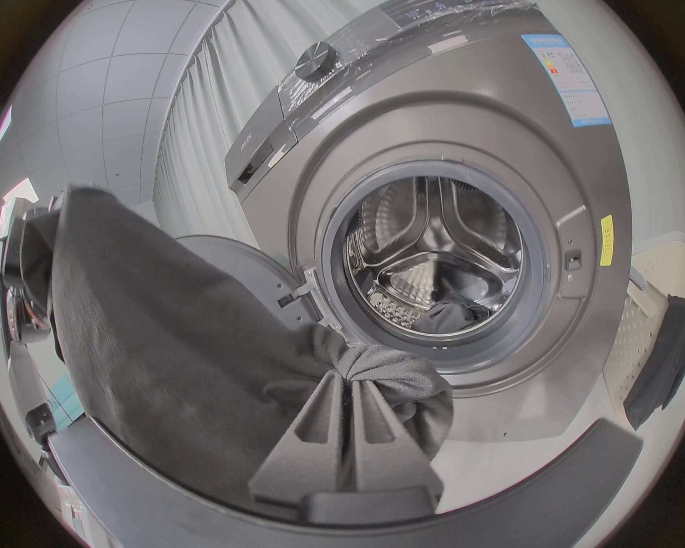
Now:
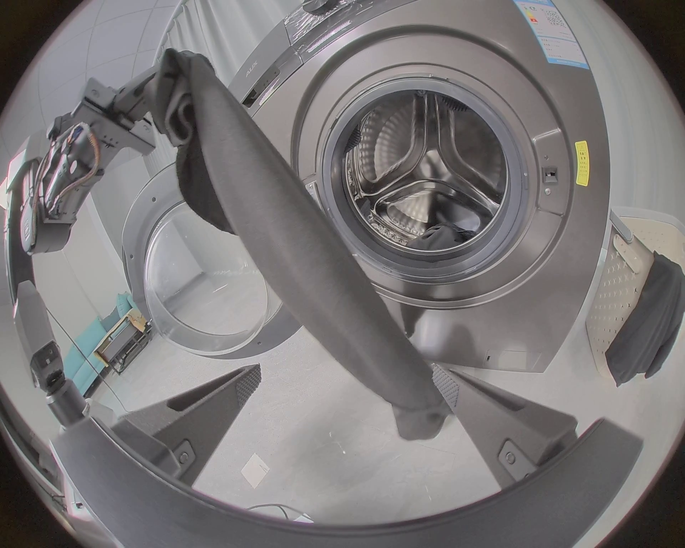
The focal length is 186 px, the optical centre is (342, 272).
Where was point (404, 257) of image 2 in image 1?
[413, 344]
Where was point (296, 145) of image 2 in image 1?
[293, 231]
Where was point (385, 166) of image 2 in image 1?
[386, 233]
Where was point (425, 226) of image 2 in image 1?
[430, 294]
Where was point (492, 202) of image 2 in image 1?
[499, 267]
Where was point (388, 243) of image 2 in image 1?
[394, 328]
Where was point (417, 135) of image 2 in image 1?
[419, 203]
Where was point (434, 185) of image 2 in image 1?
[438, 256]
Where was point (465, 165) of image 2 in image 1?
[470, 232]
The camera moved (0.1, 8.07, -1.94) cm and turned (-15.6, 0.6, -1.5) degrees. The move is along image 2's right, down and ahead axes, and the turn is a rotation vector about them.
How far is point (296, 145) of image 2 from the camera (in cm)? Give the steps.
Same point in image 1: (293, 231)
Lens distortion: too large to triangulate
Estimated depth: about 30.1 cm
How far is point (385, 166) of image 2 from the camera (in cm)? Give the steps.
Same point in image 1: (386, 233)
Lens distortion: too large to triangulate
Estimated depth: about 51.7 cm
